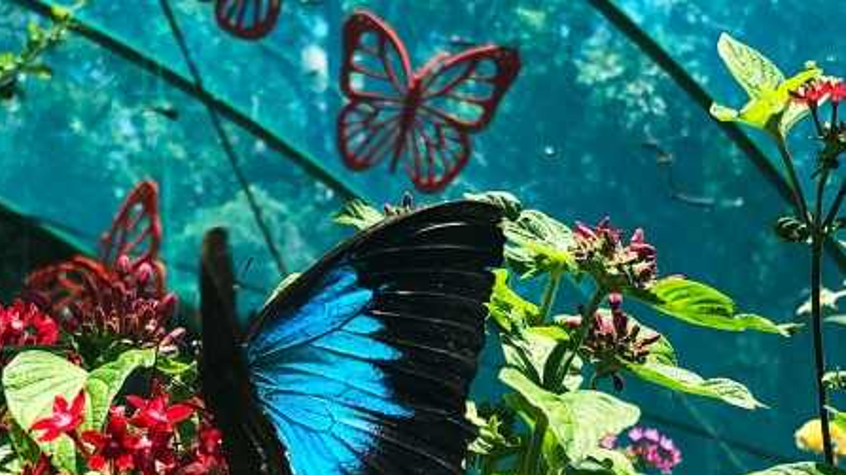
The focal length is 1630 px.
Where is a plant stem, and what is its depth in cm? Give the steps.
Pixel: (818, 343)
Edges: (814, 231), (829, 464)
Size in the image = √((829 - 814)² + (464 - 231)²) = 233 px
Real size ≈ 7.3 cm
Depth = focal length · real size / size in the image = 1630 · 7.3 / 233 = 51.1 cm
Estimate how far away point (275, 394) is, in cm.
45.9
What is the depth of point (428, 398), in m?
0.43
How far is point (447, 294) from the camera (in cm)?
42.8
